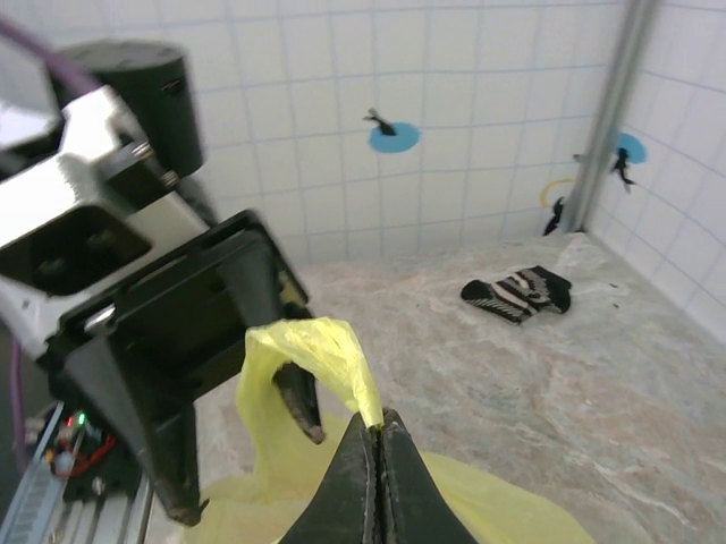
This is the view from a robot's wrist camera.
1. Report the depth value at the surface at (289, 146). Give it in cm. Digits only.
68.9
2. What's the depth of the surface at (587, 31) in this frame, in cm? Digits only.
67.4
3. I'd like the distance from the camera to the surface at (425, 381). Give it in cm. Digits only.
55.6
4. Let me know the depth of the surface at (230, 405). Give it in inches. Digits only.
20.9
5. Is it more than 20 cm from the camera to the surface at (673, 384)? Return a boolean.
true
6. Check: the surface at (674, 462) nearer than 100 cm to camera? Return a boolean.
true
